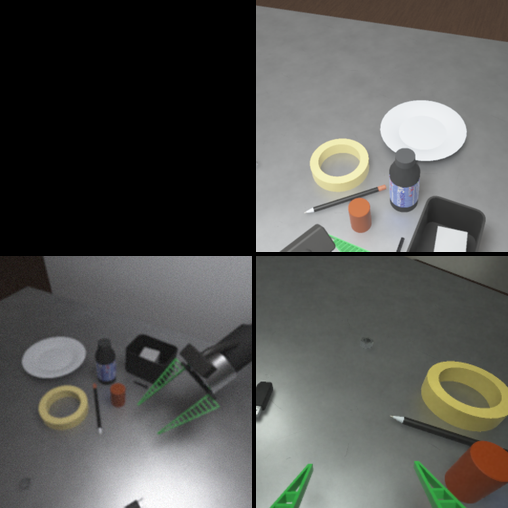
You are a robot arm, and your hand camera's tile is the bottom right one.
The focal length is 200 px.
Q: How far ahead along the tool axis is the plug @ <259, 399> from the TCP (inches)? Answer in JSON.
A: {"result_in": 3.7}
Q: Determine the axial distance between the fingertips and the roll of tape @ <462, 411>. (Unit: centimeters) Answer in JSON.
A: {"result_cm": 9.1}
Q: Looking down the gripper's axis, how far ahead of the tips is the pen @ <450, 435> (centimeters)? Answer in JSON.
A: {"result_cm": 8.2}
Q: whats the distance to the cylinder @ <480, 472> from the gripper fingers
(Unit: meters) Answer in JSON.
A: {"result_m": 0.086}
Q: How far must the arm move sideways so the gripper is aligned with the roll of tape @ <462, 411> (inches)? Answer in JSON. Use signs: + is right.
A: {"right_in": 4.3}
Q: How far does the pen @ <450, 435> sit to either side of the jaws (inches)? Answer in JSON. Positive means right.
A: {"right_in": 3.7}
